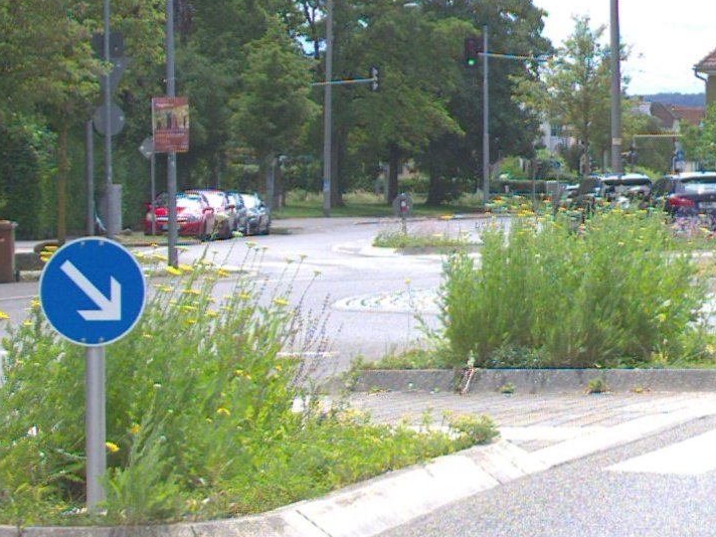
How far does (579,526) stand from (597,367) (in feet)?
29.9

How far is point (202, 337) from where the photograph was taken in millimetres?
14590

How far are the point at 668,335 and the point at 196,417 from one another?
10.3 meters

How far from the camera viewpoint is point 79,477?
14339 millimetres

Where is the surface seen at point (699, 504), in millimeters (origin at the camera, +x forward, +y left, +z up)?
(15542, -1544, -1060)

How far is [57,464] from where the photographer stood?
13776mm

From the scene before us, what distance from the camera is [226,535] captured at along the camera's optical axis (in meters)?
13.0

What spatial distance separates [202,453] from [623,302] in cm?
1003

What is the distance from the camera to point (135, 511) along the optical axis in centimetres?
1302

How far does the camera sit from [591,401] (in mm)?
22310

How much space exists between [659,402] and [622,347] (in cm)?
185

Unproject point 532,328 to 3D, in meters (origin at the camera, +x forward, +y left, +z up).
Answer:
(24.05, -1.22, -0.42)

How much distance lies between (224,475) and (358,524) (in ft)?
1.92

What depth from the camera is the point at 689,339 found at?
2395 centimetres

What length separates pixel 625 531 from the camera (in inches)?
564

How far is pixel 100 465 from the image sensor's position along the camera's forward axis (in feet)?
46.1

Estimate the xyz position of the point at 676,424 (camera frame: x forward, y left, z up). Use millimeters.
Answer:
(19793, -1831, -896)
